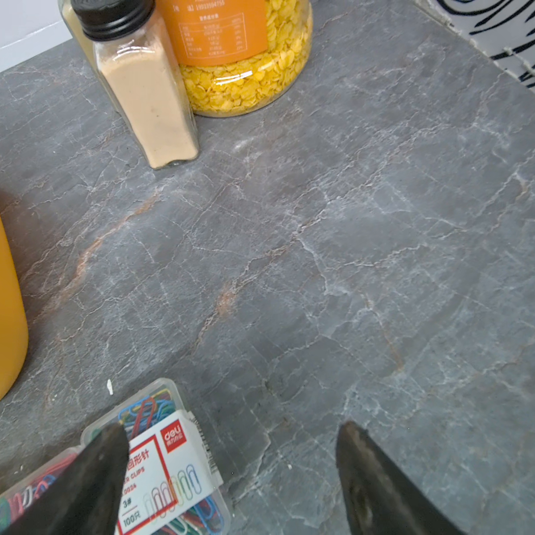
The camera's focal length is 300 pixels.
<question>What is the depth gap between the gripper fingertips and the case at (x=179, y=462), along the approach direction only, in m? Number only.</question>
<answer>0.02</answer>
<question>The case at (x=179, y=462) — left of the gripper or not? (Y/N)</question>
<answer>Y</answer>
